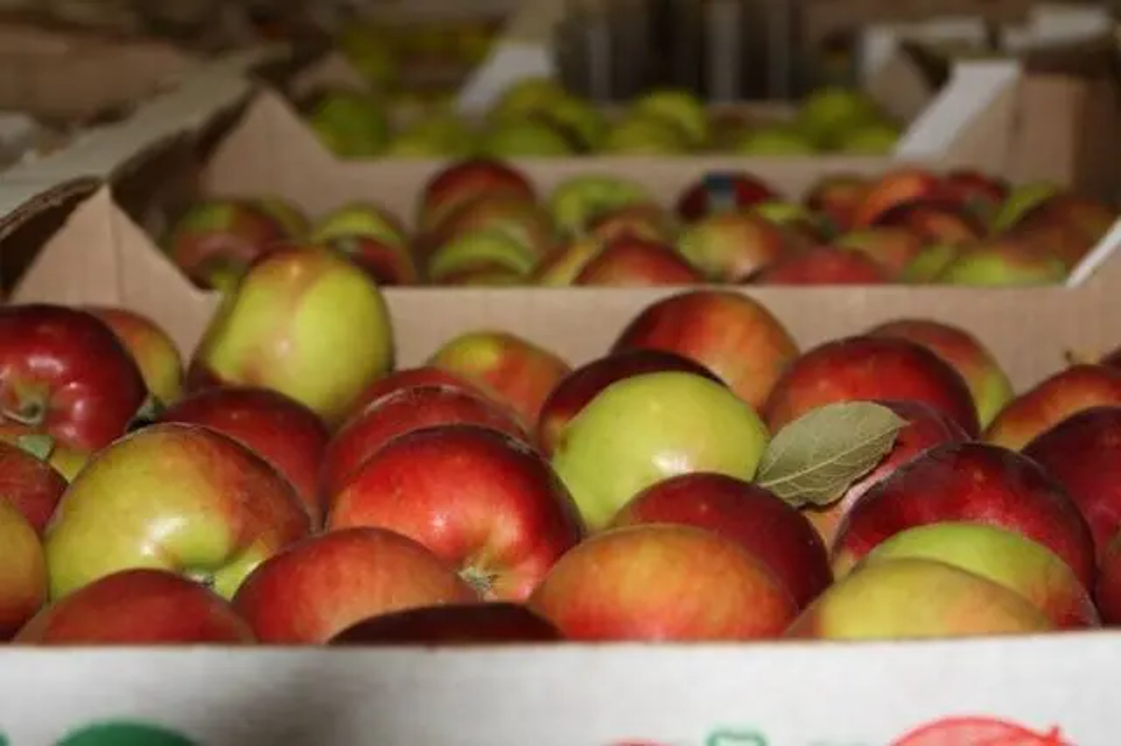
will need to grip the green leaf, how wide is it
27mm
What would the red apple at pixel (662, 591) measure tip to tip?
(A) 109mm
(B) 44mm
(C) 172mm
(D) 69mm
(D) 69mm
what length is the yellow-green apple at pixel (916, 612)
(A) 70mm
(B) 42mm
(C) 15mm
(D) 25mm
(A) 70mm
Which one is more distant from the lens: the red apple at pixel (662, 591) or the green leaf?
(A) the red apple
(B) the green leaf
(B) the green leaf
How long do you think the green apple at pixel (174, 512) is?
(A) 17mm
(B) 77mm
(C) 47mm
(D) 29mm
(B) 77mm
